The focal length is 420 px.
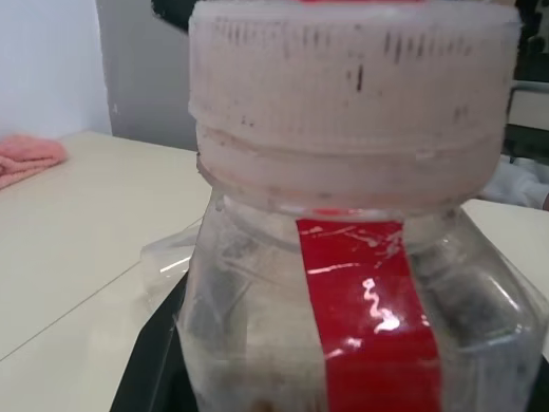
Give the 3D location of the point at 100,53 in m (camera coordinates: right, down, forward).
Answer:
(-0.319, -0.281, 0.767)

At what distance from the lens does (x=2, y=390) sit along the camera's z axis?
241mm

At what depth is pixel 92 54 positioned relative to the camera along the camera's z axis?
2.460ft

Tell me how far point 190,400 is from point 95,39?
0.83 meters

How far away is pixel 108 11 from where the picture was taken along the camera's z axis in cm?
73.0

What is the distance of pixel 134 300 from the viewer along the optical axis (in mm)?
320

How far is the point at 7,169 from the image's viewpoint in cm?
52.4

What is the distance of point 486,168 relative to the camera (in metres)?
0.07

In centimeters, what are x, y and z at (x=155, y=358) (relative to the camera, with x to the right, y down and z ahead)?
(-1.8, 2.3, 6.3)

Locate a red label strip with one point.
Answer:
(375, 368)

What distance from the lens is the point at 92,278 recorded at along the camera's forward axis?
0.34 meters

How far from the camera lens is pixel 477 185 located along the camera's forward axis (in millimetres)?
68
